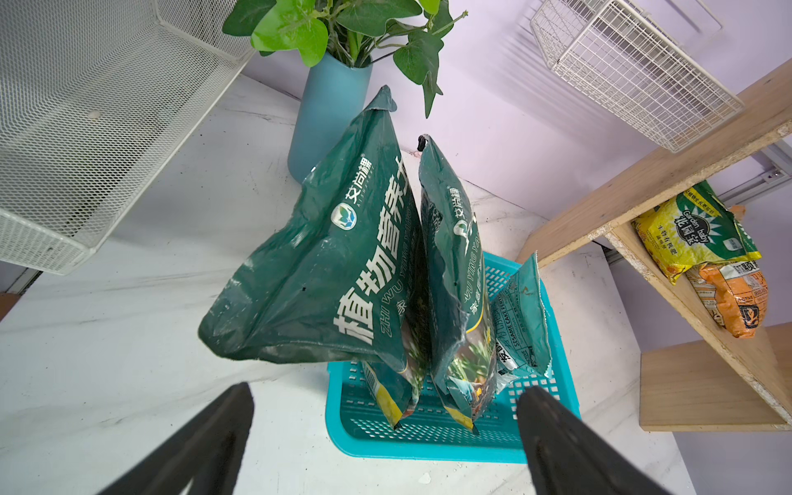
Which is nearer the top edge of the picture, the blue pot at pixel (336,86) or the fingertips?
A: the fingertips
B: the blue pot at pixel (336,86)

B

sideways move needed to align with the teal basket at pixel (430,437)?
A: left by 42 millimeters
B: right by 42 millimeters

B

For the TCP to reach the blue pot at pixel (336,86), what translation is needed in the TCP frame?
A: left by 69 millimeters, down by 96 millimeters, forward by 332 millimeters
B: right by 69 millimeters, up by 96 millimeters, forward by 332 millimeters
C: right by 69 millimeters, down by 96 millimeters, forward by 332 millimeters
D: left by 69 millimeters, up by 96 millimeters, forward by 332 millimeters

D

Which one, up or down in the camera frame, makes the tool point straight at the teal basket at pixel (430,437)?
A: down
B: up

A

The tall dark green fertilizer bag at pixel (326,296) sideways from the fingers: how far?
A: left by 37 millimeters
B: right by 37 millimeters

A

